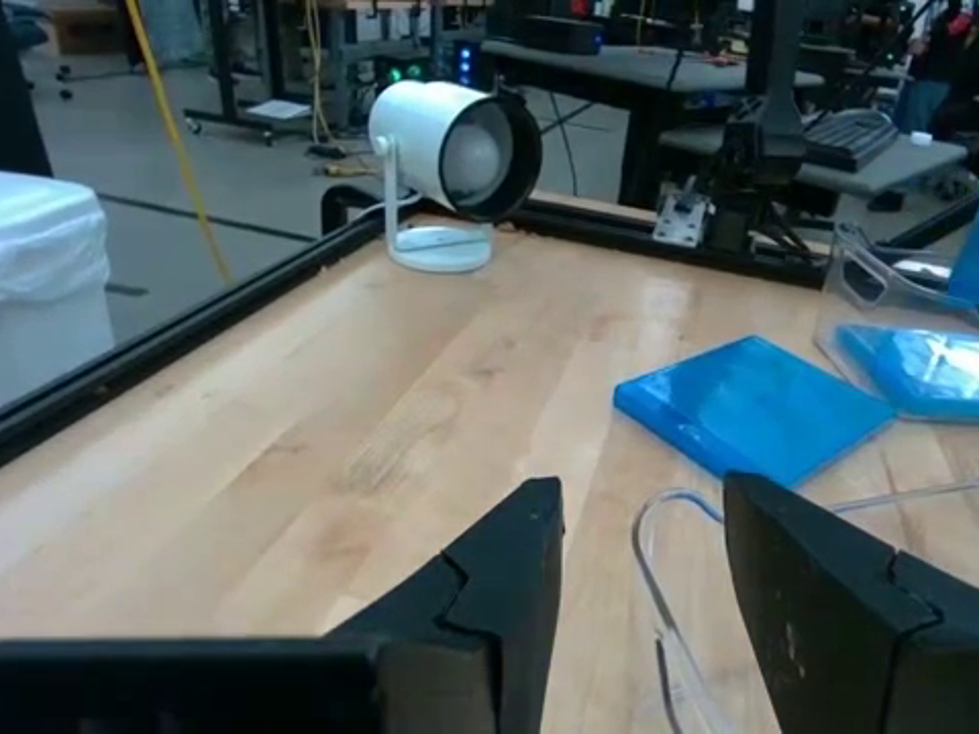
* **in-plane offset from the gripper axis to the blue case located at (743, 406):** 4.2 inches to the right / 5.1 inches down.
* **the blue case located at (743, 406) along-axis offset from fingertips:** 13.6 inches.
